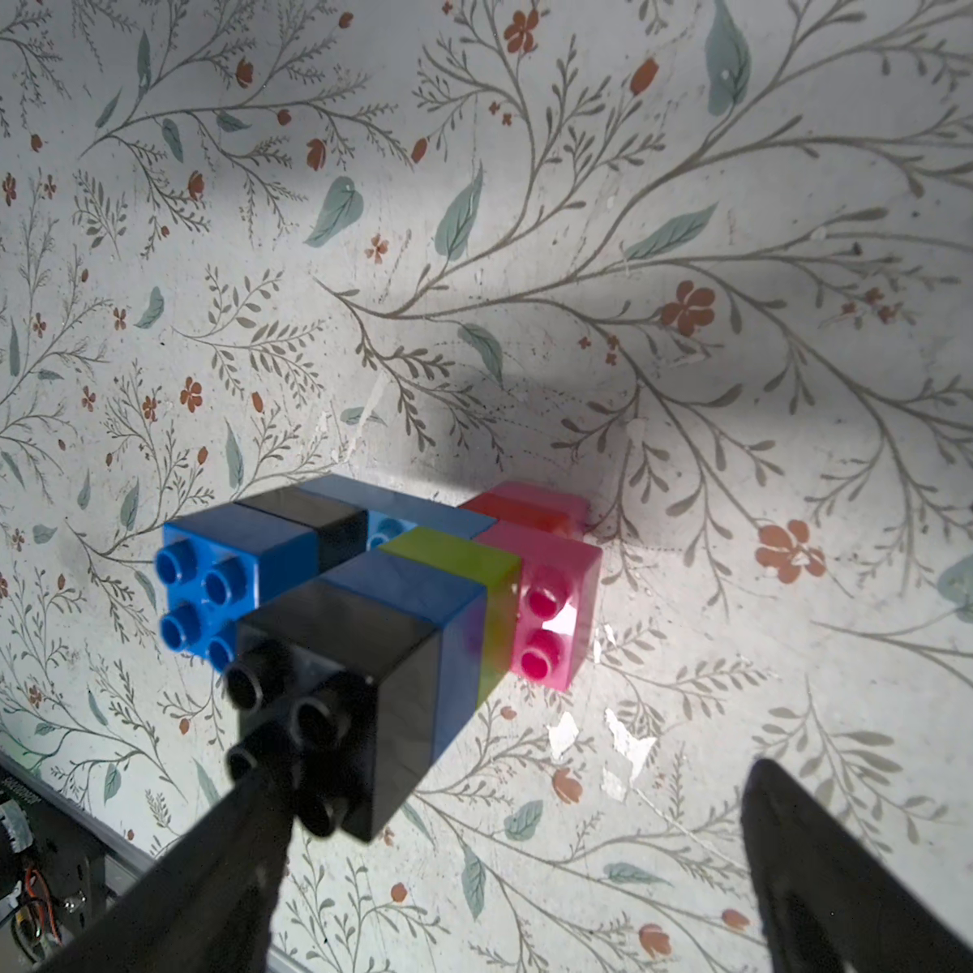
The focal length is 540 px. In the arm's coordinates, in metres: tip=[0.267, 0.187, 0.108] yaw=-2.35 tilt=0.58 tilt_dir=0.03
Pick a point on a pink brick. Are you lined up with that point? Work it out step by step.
Pink brick: pixel (559, 572)
Spot straight below the gripper: (653, 615)
Offset right in the image ≈ -0.011 m
Offset up in the image ≈ 0.026 m
Image right, in the arm's axes = (cos(yaw), sin(yaw)) = (cos(-2.35), sin(-2.35)) = (-0.703, -0.711)
Image up, in the arm's axes = (-sin(yaw), cos(yaw)) = (0.711, -0.703)
Move = offset right × image right + offset up × image up = -0.011 × (-0.703, -0.711) + 0.026 × (0.711, -0.703) = (0.026, -0.010) m
Target = tip + move = (0.267, 0.187) + (0.026, -0.010) = (0.293, 0.177) m
Length of the move = √(0.026² + (-0.010)²) = 0.028 m
Lined up (within 0.02 m)? 0.028 ≥ 0.02, so no
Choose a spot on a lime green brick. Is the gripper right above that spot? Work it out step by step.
Lime green brick: pixel (468, 559)
Spot straight below the gripper: (653, 615)
Offset right in the image ≈ -0.030 m
Offset up in the image ≈ 0.030 m
Image right, in the arm's axes = (cos(yaw), sin(yaw)) = (cos(-2.35), sin(-2.35)) = (-0.703, -0.711)
Image up, in the arm's axes = (-sin(yaw), cos(yaw)) = (0.711, -0.703)
Move = offset right × image right + offset up × image up = -0.030 × (-0.703, -0.711) + 0.030 × (0.711, -0.703) = (0.042, 0.000) m
Target = tip + move = (0.267, 0.187) + (0.042, 0.000) = (0.309, 0.187) m
Length of the move = √(0.042² + 0.000²) = 0.042 m
Lined up (within 0.02 m)? 0.042 ≥ 0.02, so no
